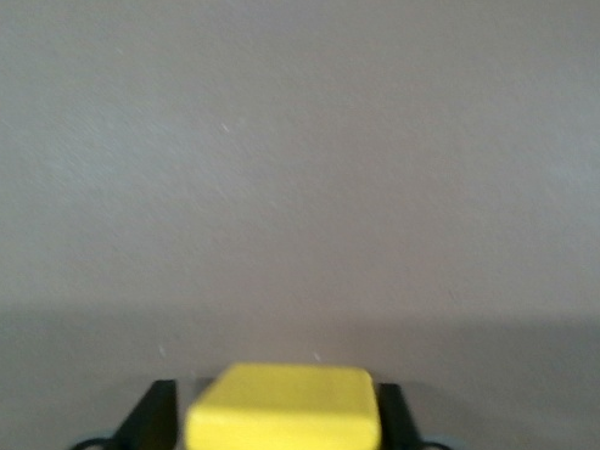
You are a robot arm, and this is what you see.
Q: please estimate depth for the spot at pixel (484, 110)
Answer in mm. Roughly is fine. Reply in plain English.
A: It's roughly 161 mm from the lens.
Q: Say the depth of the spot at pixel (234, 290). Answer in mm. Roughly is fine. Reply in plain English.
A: The depth is 168 mm.
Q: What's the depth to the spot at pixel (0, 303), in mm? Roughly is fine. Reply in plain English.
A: About 177 mm.
